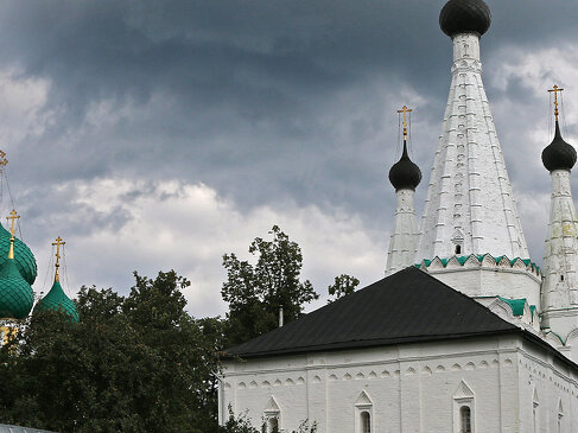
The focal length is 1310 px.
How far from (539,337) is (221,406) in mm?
11227

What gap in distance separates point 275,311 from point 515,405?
2034 centimetres

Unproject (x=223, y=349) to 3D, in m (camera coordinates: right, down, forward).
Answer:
(-2.52, 5.15, 50.91)

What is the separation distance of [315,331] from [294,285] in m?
15.5

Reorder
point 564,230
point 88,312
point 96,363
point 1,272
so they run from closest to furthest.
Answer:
point 96,363 < point 88,312 < point 1,272 < point 564,230

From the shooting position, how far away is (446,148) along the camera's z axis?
5168 centimetres

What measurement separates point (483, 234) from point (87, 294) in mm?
15017

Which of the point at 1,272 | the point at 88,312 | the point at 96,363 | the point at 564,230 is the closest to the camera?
the point at 96,363

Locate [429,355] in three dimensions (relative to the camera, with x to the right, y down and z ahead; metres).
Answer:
(4.54, 4.50, 42.36)

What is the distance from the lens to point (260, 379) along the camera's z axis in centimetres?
4490

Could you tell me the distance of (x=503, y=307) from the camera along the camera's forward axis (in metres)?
47.7

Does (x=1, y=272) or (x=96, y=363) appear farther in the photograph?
(x=1, y=272)

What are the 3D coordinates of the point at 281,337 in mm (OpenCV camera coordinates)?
(-240, 4161, 45085)

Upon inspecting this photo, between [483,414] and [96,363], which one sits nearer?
[96,363]

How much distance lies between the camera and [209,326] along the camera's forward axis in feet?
148

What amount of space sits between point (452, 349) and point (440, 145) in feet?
40.8

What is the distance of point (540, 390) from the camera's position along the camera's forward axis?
4274cm

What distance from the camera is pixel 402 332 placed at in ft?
140

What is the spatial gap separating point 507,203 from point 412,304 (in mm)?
8712

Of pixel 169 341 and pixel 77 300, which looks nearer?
pixel 169 341

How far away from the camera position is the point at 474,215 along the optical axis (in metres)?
50.0

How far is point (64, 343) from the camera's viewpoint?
2519cm

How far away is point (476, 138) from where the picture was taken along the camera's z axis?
5142cm
